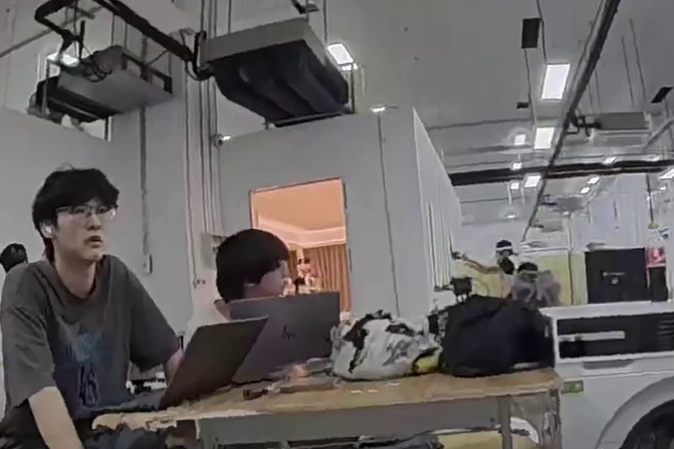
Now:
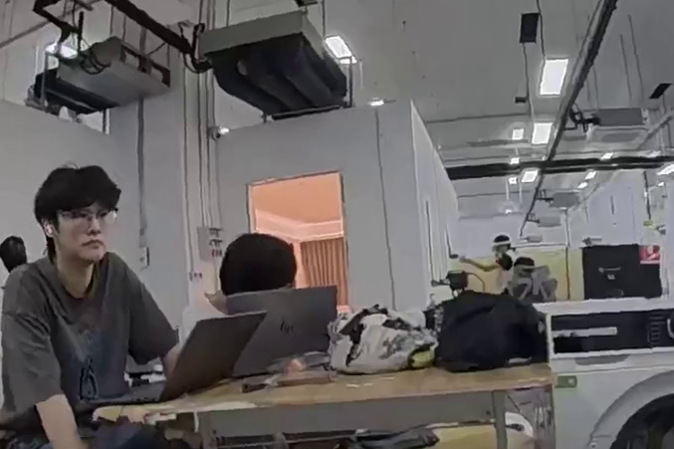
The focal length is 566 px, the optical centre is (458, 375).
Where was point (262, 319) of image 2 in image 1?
[264, 324]
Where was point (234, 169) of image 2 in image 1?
[236, 176]
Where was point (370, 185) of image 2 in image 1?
[373, 191]
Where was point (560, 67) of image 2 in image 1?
[561, 71]
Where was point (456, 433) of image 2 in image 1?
[461, 439]
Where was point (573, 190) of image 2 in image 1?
[576, 195]
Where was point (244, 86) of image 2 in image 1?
[246, 93]
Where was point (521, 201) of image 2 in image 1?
[523, 206]
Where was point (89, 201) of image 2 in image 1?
[87, 197]
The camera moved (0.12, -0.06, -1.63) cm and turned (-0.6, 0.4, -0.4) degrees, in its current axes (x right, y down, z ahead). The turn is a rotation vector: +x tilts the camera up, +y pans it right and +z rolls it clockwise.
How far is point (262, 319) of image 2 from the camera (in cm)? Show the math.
Same point in image 1: (264, 324)
Lens distortion: too large to triangulate
Depth ≈ 137.6 cm
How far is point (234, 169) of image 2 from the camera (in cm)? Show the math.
Same point in image 1: (236, 176)
Lens distortion: too large to triangulate
Depth ≈ 589.2 cm
